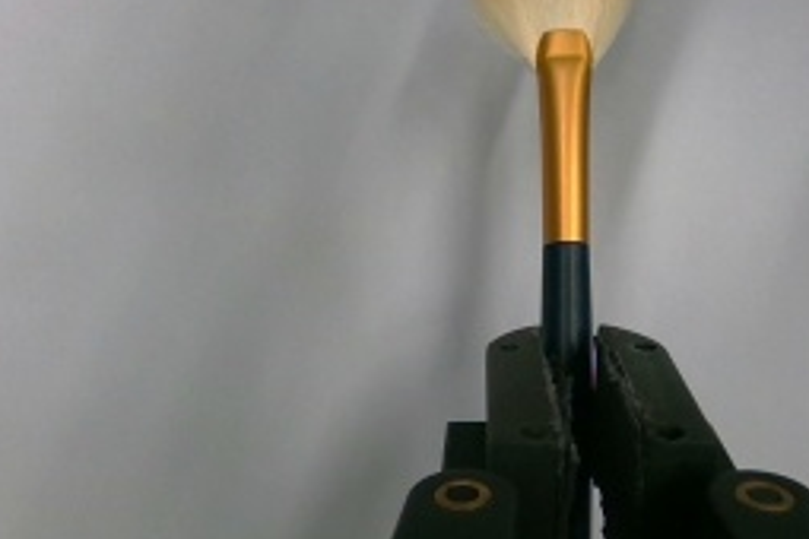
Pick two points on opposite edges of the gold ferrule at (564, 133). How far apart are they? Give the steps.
True size: about 2.8 cm
Edge pixels: (564, 33), (564, 239)
Apparent size = 239 - 33 = 206 px
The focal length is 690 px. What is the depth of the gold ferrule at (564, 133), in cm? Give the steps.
Distance from the camera = focal length * true size / apparent size = 690 * 2.8 / 206 = 9.4 cm
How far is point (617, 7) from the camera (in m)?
0.098
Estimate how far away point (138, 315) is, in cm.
13.3
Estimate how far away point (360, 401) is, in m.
0.134
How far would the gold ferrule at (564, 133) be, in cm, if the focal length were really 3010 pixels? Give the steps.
Distance from the camera = focal length * true size / apparent size = 3010 * 2.8 / 206 = 40.9 cm
